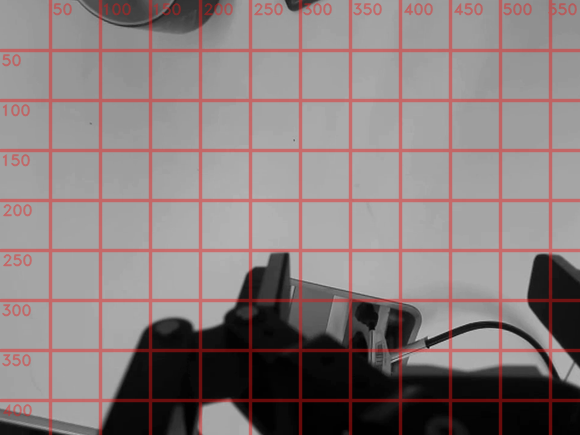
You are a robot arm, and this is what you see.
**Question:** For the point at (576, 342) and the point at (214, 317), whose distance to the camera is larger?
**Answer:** point at (214, 317)

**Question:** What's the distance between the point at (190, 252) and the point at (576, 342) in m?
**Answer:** 0.390

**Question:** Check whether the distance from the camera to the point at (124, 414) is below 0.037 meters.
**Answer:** no

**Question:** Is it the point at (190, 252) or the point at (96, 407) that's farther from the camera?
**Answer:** point at (96, 407)

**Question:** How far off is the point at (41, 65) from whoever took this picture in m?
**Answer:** 0.422

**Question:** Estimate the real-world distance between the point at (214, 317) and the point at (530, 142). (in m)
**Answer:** 0.367

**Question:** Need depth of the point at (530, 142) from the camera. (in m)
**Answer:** 0.394

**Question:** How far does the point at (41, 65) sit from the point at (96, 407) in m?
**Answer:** 0.386

